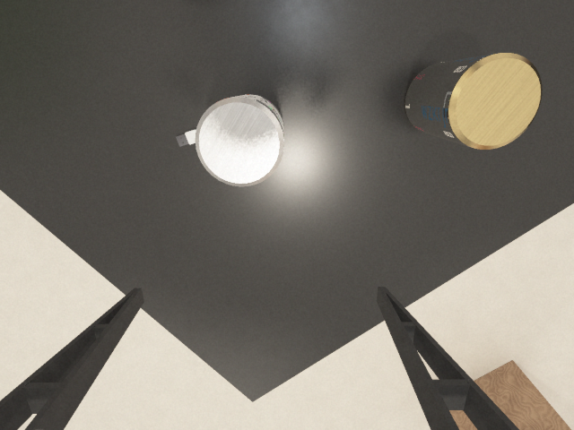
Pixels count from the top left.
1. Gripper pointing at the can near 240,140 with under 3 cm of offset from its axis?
no
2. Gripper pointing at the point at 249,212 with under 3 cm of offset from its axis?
no
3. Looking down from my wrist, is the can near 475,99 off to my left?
no
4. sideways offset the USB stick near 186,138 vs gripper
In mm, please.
Best guess: 98 mm left.
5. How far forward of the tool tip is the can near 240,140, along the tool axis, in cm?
Still 15.6 cm.
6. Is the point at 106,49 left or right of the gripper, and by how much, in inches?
Maybe 6.9 in left.
